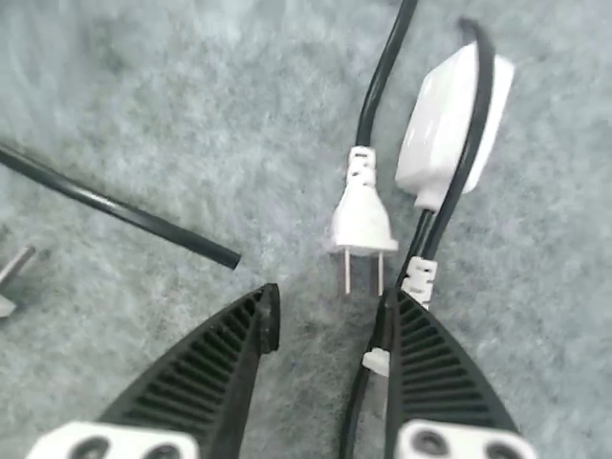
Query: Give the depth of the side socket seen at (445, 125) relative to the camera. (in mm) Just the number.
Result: 136
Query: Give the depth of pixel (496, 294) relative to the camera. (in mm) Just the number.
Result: 164
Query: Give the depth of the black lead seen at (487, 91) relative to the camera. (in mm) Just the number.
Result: 129
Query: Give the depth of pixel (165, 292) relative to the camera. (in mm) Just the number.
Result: 130
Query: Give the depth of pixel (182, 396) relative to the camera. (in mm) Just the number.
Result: 84
